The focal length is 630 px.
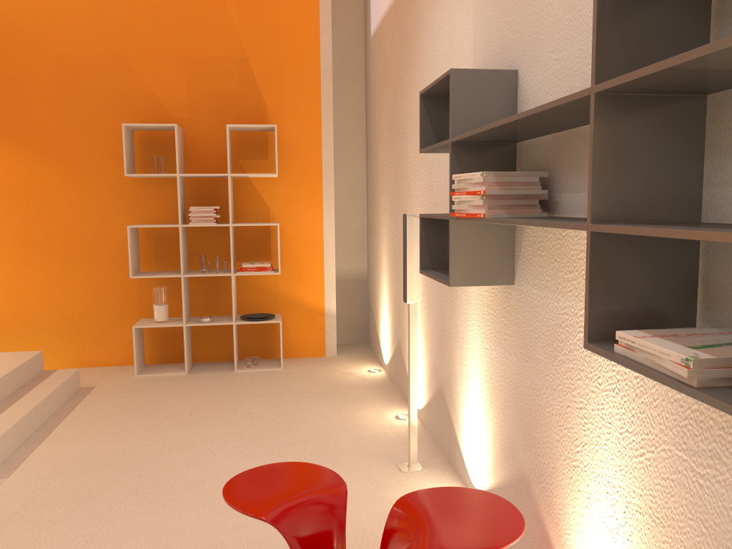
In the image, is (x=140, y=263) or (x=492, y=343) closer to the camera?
(x=492, y=343)

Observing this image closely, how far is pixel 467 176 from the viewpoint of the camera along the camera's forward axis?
2.07 m

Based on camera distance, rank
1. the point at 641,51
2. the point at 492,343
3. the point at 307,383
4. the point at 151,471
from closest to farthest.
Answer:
1. the point at 641,51
2. the point at 492,343
3. the point at 151,471
4. the point at 307,383

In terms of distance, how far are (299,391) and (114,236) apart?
2.12m

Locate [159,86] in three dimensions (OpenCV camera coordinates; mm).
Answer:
(-1717, -1563, 5260)

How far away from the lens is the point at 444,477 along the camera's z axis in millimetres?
3179

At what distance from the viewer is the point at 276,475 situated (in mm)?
2163

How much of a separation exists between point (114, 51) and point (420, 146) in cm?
357

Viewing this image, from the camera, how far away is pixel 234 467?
3.32 metres

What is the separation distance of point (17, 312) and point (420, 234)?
4.04 meters

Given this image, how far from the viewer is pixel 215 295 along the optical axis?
551 centimetres

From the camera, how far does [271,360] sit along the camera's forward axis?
5.53 meters

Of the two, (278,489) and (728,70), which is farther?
(278,489)

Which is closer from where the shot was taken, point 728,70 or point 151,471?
point 728,70

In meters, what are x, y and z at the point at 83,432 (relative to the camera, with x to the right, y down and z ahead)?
(-1.72, 0.96, 3.85)

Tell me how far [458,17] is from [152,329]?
148 inches

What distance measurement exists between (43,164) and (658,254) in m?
5.12

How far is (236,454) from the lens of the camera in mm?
3488

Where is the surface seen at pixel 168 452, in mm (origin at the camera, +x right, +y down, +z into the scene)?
(-1100, 993, 3529)

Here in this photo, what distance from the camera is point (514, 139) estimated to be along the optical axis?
2.22 meters

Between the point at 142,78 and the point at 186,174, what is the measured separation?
970 mm

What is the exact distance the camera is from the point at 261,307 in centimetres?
558

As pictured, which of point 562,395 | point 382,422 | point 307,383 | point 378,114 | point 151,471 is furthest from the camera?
point 378,114
